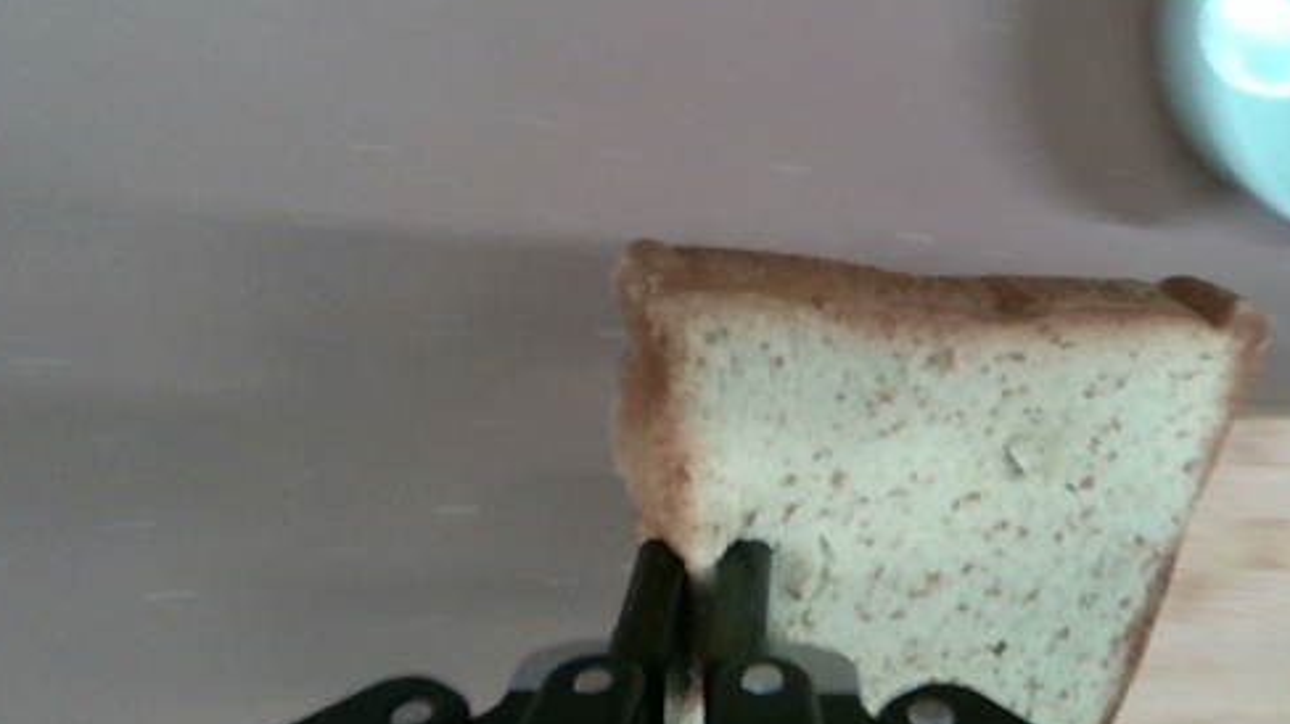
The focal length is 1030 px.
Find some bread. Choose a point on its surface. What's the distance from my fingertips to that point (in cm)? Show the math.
Where the fingertips would meet: pixel (708, 606), depth ~ 16.4 cm
Bread: pixel (966, 461), depth ~ 15.9 cm
Ahead = object depth - fingertip depth = 15.9 - 16.4 = -0.5 cm
Right of the fingertips ~ 4.0 cm
Down from the fingertips ~ -2.5 cm
Total distance = sqrt(ahead**2 + right**2 + down**2) = sqrt((-0.5)**2 + 4.0**2 + (-2.5)**2) = 4.7 cm
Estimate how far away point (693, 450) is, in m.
0.150
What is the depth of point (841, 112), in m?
0.305
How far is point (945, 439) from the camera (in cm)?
15.7
